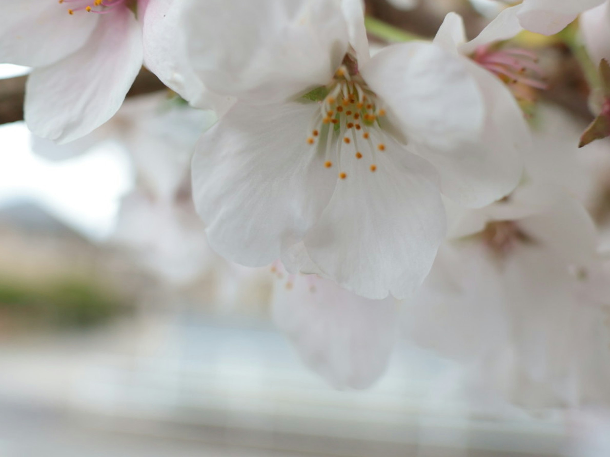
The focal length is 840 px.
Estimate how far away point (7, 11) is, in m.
0.09
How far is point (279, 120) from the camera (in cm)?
8.4
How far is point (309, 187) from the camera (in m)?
0.08
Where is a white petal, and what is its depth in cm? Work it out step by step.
Pixel: (264, 33)
Endpoints: (185, 24), (344, 45)
Span in pixels = √((344 − 185)² + (45 − 24)²) = 160 px
True span ≈ 1.4 cm
Distance from the camera = focal length × true span ÷ span in pixels = 840 × 1.4 ÷ 160 = 7.3 cm
